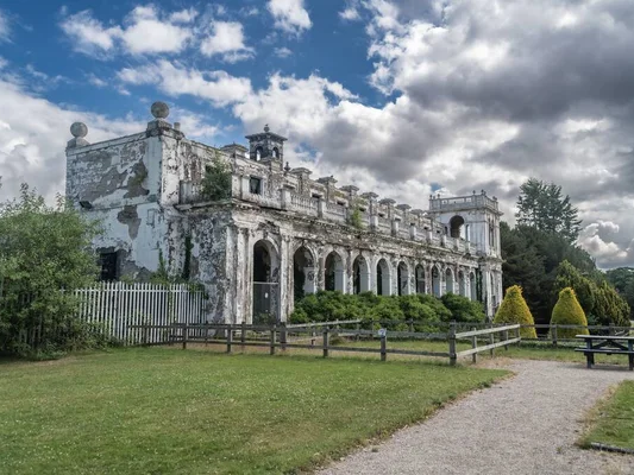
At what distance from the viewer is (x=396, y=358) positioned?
14993 mm

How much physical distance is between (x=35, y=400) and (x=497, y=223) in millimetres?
45655

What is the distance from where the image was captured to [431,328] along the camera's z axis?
90.1 feet

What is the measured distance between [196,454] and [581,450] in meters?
4.37

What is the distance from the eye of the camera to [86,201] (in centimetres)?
2367

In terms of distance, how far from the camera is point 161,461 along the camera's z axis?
5630 mm

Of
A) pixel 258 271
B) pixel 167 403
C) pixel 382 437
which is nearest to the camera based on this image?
pixel 382 437

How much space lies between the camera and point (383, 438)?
6.79 m

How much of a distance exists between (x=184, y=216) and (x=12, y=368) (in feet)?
32.8

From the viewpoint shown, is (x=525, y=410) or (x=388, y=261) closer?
(x=525, y=410)

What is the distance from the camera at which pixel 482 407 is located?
866cm

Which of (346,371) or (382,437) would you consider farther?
(346,371)

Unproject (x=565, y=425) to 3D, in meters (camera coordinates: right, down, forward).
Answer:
(3.41, 2.59, 7.43)

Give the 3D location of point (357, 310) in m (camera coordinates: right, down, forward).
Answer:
(1.93, 3.50, 25.93)

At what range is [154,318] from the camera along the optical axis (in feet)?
62.7

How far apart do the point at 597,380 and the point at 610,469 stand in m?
6.59

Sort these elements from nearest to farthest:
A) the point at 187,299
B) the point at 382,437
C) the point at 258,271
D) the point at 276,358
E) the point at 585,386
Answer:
the point at 382,437
the point at 585,386
the point at 276,358
the point at 187,299
the point at 258,271

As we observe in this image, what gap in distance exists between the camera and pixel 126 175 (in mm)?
22683

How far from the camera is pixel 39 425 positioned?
7039 millimetres

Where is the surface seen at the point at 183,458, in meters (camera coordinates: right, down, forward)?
(-1.40, 2.34, 5.72)

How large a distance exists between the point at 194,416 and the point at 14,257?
9899 millimetres

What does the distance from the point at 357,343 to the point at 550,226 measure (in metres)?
54.2

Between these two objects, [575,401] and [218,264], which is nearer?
[575,401]
